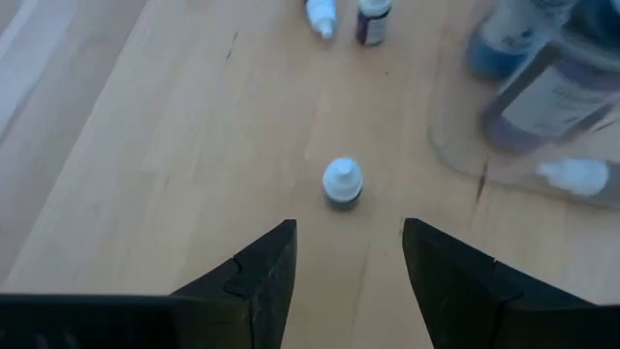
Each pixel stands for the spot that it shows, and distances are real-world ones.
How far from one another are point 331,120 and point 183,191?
3.73 inches

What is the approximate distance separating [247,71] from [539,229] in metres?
0.189

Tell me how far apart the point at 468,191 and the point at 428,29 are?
0.108 m

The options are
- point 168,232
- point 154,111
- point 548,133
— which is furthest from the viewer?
point 154,111

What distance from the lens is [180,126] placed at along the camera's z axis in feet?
0.626

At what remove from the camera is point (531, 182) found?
0.168m

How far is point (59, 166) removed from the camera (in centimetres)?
18.8

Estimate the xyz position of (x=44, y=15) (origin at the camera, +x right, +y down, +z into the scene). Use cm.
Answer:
(-19.4, -11.7, 22.4)

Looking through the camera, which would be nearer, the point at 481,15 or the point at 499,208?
the point at 499,208

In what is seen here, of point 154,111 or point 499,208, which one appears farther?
point 154,111

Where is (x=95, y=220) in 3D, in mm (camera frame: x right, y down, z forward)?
(-123, 24, 176)

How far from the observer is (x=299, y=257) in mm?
164

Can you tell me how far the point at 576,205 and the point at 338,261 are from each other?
0.129 metres

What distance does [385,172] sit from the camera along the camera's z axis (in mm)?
175

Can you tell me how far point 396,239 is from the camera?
0.537ft

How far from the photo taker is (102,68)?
0.681 feet

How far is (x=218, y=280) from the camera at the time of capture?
0.064 meters

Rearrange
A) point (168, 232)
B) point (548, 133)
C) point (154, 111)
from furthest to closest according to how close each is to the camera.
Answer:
1. point (154, 111)
2. point (168, 232)
3. point (548, 133)

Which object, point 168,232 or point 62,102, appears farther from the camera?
point 62,102

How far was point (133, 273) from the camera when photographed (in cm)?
16.6

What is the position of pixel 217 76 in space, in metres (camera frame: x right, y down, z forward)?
(-0.061, -0.065, 0.200)

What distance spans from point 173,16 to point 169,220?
143 mm
